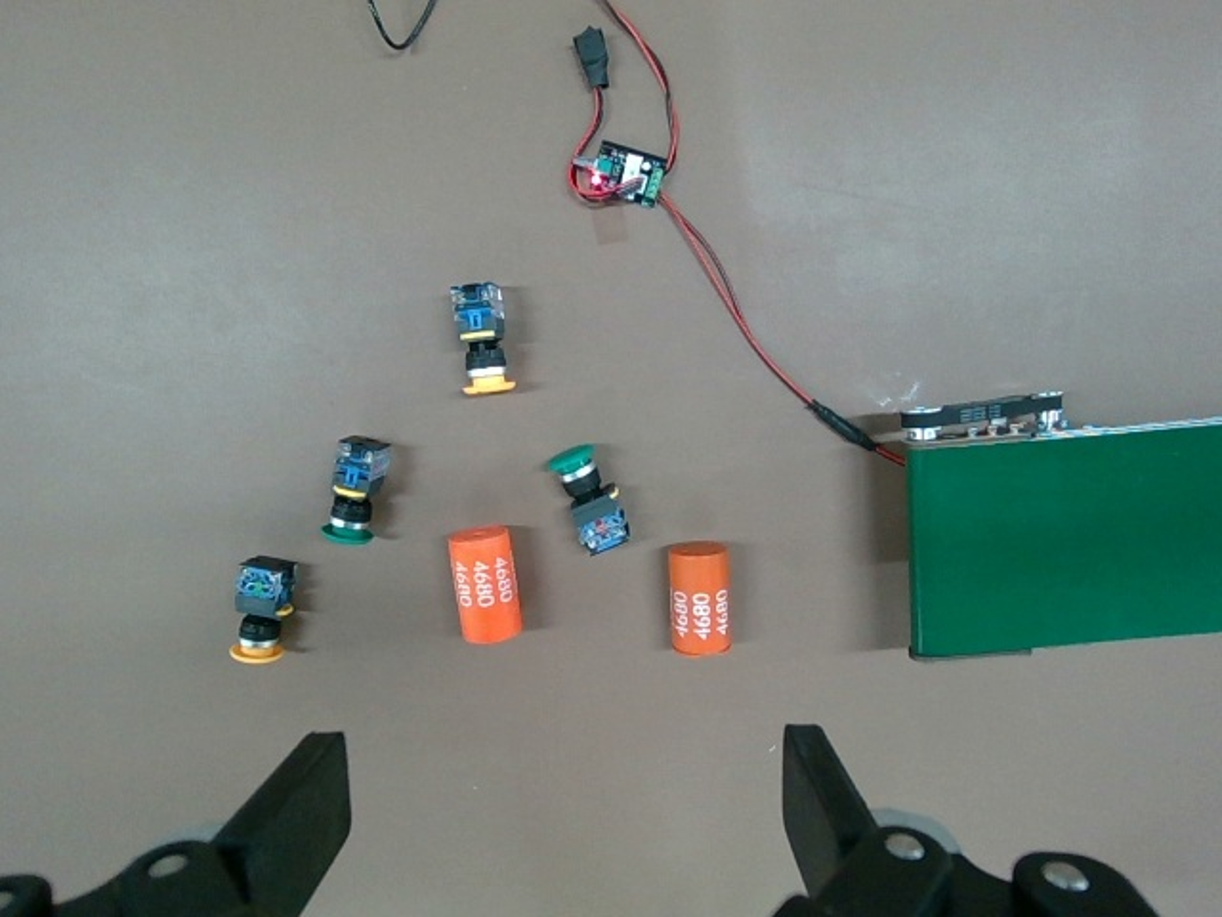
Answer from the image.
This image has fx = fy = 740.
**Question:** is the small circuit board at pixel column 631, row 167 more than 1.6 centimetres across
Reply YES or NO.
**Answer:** YES

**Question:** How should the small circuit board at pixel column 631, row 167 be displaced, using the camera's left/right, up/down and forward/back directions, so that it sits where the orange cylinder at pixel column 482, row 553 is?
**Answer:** 10.9 centimetres to the left, then 27.7 centimetres down, then 1.8 centimetres forward

